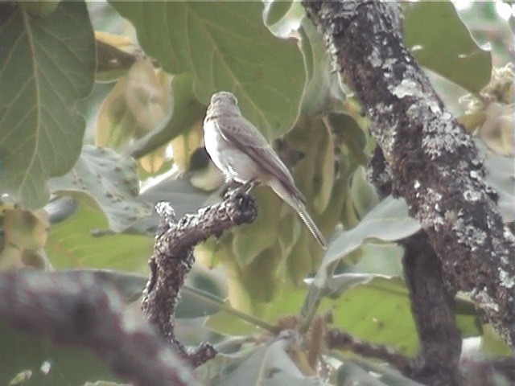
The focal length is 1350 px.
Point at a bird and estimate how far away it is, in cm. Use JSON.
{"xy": [250, 155], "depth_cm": 103.1}
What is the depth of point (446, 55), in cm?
107.4
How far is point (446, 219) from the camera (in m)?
0.818
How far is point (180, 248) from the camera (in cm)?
77.4
